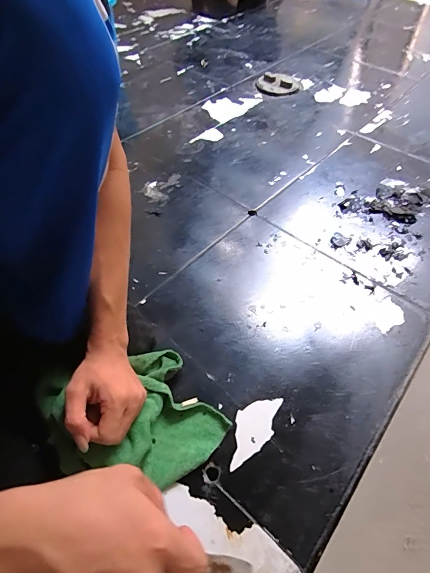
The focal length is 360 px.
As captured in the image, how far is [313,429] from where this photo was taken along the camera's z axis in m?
0.474

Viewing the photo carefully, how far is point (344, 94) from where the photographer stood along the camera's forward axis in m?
1.127

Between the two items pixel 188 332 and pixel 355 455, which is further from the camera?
pixel 188 332

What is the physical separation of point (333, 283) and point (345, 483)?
318 millimetres

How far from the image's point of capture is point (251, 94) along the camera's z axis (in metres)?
1.132

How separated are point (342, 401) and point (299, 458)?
3.88 inches

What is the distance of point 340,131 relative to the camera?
991mm

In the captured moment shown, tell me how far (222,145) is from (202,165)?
0.093 meters

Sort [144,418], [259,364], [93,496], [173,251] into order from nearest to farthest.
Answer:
1. [93,496]
2. [144,418]
3. [259,364]
4. [173,251]

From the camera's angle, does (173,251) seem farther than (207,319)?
Yes

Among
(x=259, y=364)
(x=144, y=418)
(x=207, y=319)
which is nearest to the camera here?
(x=144, y=418)

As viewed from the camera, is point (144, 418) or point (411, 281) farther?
point (411, 281)

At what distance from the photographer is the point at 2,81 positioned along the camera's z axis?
0.221 m

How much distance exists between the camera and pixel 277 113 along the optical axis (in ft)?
3.407

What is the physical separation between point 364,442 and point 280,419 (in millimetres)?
106

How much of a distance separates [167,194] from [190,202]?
0.057 metres

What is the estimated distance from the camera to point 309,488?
43.4 cm

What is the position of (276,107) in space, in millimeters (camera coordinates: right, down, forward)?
(180, -525, 1062)

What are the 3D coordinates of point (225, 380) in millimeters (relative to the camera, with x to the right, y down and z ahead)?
(15, 134, 520)

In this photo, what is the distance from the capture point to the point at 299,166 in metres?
0.871

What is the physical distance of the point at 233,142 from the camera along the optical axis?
92.8cm

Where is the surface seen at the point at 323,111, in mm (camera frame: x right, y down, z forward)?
(325, -520, 1081)

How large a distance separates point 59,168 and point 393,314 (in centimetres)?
53.4
